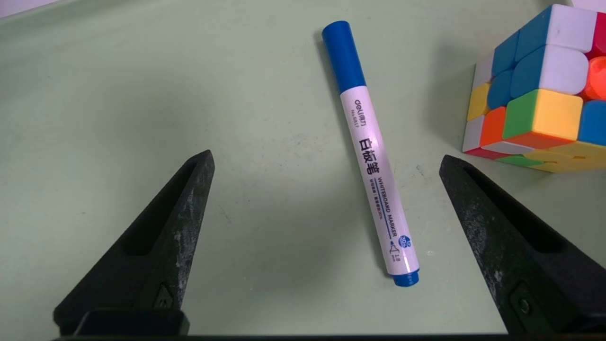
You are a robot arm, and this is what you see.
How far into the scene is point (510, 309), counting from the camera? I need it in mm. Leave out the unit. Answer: 80
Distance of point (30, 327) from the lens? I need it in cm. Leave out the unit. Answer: 16.6
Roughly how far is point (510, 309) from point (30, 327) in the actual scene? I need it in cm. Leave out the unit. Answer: 22.6
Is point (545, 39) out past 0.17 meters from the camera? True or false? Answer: false
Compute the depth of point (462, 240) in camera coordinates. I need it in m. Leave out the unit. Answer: 0.170
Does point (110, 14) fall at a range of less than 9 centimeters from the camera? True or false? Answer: false
